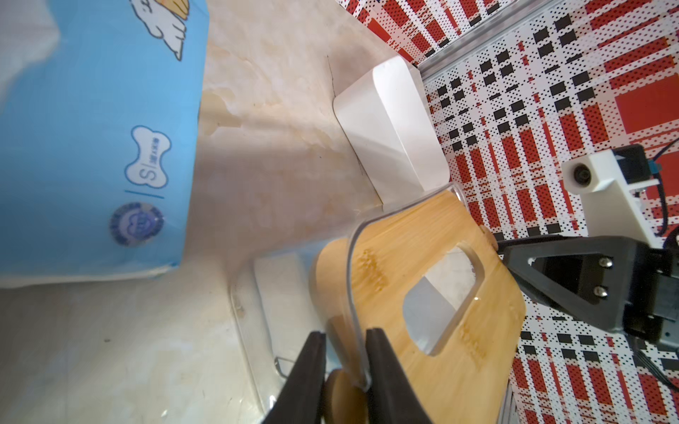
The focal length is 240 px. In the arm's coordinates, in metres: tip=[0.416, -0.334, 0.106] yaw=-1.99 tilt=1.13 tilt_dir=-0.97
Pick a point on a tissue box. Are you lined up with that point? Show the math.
Tissue box: at (102, 64)
Going straight down, the gripper lands at: (236, 335)
Gap right in the image: about -0.095 m
Gap up in the image: about 0.088 m
Image right, in the arm's axes = (cos(yaw), sin(yaw)) = (cos(-1.99), sin(-1.99)) = (-0.407, -0.913)
Image up, in the arm's axes = (-sin(yaw), cos(yaw)) = (0.913, -0.407)
Move = gap right * image right + gap up * image up = -0.095 * (-0.407, -0.913) + 0.088 * (0.913, -0.407) = (0.119, 0.051) m
Target = tip + move = (0.416, -0.334) + (0.119, 0.051) = (0.535, -0.283) m
Length of the move = sqrt(0.119^2 + 0.051^2) = 0.129 m
Lined up (within 0.02 m)? 0.129 >= 0.02, so no
